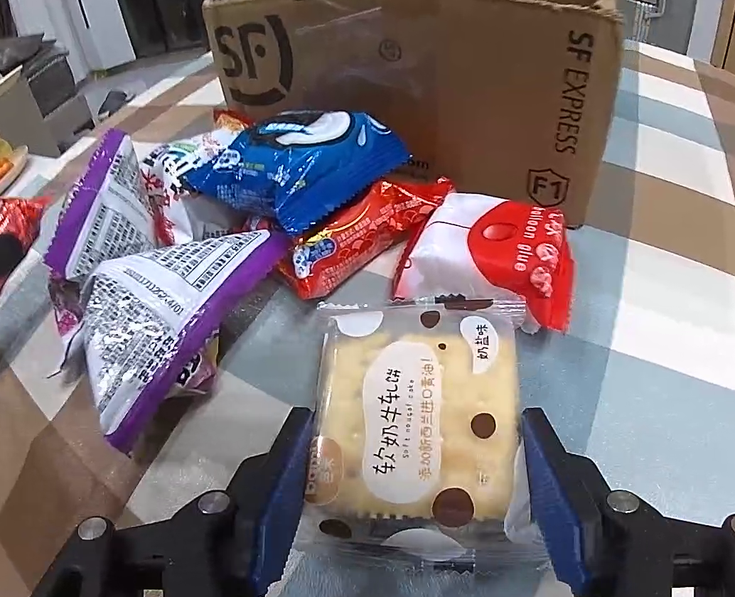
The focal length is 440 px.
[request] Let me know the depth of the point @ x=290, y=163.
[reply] 146 millimeters
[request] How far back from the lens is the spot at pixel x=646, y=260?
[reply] 160 millimeters
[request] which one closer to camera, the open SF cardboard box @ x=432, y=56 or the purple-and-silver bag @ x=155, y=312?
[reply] the purple-and-silver bag
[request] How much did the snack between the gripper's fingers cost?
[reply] The photo doesn't show its price.
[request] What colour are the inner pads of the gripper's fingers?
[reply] Dark blue
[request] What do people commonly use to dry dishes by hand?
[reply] A tea towel
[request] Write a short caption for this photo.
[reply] A gripper reaches toward a wrapped cracker snack, with other snack packets and a cardboard box behind it.
